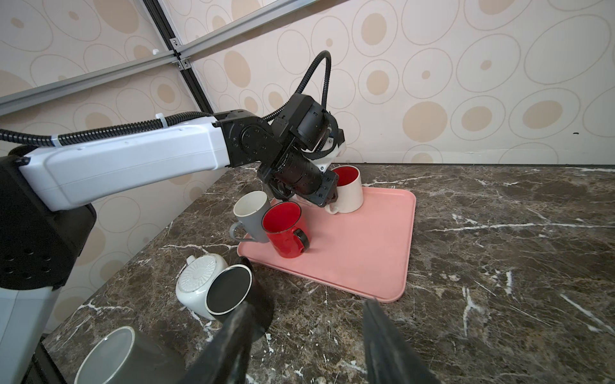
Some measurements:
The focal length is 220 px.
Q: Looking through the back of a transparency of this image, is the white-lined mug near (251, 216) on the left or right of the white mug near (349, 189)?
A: right
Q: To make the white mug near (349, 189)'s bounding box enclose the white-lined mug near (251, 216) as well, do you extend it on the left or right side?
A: left
